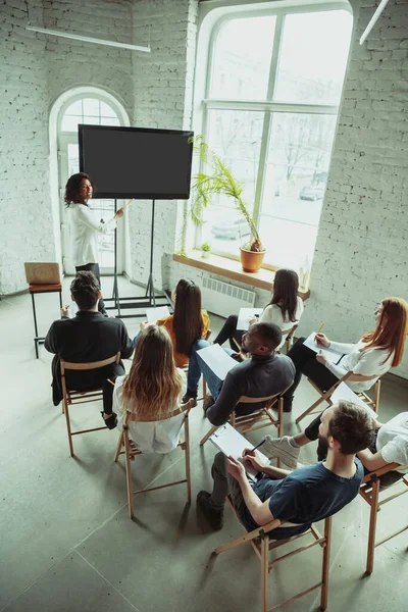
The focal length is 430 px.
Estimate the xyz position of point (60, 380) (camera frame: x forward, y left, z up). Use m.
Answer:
(2.91, 0.98, -0.51)

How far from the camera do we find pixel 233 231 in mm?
5383

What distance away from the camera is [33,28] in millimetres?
4102

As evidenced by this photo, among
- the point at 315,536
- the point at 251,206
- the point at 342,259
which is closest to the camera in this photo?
the point at 315,536

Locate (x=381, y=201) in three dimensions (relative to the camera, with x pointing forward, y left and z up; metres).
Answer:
(3.91, -1.64, 0.96)

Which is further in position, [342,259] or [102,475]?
[342,259]

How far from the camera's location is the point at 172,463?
2.98 meters

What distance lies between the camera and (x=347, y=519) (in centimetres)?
267

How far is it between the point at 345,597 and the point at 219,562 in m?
0.68

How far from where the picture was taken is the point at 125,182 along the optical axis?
13.9 ft

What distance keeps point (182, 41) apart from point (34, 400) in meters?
3.96

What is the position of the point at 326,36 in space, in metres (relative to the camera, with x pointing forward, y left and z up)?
(4.21, -1.21, 2.67)

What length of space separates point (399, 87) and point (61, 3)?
361 cm

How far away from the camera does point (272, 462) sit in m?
3.08

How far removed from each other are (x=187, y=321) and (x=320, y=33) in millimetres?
3305

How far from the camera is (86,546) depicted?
238 centimetres

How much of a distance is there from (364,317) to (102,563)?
127 inches

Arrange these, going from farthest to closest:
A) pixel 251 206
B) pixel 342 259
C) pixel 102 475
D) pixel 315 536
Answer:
pixel 251 206 → pixel 342 259 → pixel 102 475 → pixel 315 536

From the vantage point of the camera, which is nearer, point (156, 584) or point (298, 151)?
point (156, 584)

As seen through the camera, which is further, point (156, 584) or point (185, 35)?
point (185, 35)

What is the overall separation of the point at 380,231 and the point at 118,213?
2568 millimetres

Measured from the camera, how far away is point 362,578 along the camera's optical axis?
2334 mm

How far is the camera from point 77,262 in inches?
170
